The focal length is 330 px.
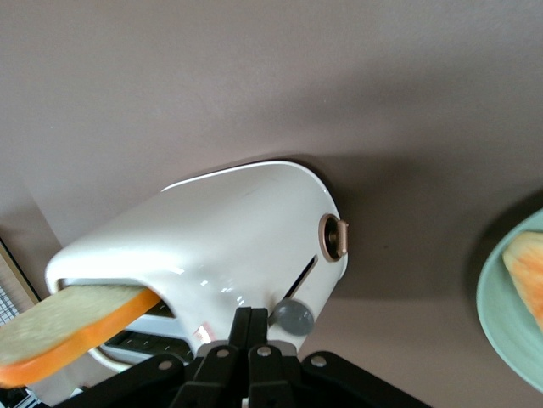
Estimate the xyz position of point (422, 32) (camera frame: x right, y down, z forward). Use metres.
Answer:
(0.098, -0.114, 0.215)

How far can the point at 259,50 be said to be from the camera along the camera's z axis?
0.897ft

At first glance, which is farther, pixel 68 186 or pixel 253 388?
pixel 68 186

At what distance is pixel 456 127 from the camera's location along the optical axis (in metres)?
0.23

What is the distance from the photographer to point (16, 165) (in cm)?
56.2

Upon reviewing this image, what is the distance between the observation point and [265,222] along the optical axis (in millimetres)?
217

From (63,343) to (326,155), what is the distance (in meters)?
0.23

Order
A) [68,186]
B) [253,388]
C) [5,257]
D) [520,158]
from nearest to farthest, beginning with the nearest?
1. [253,388]
2. [520,158]
3. [68,186]
4. [5,257]

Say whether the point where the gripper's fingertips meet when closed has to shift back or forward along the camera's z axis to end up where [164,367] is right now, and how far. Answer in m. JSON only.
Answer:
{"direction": "back", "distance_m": 0.055}

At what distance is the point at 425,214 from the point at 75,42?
1.363 feet

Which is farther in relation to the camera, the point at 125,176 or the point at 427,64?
the point at 125,176

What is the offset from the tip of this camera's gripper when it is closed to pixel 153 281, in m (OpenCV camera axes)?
(-0.063, -0.008, 0.039)

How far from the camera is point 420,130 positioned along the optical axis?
0.24 m

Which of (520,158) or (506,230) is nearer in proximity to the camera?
(520,158)

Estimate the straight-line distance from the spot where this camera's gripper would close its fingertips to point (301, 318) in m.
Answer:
0.04

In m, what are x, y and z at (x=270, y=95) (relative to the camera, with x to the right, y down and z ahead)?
(-0.004, -0.095, 0.286)

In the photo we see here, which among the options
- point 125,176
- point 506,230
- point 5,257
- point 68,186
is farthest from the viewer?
point 5,257

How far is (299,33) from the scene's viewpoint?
25.3 centimetres

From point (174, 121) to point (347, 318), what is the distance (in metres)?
0.28

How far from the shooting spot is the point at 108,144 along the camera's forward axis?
1.379ft

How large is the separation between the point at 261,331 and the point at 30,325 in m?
0.19

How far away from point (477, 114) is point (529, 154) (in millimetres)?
43

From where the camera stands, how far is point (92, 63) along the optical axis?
0.37 m

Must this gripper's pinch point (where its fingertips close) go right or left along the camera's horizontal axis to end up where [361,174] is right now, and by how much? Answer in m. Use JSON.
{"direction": "right", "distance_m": 0.083}

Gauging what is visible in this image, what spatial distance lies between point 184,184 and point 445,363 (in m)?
0.32

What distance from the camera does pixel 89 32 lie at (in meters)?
0.35

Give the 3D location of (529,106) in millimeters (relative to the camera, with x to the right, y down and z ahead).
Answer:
(162, -62, 205)
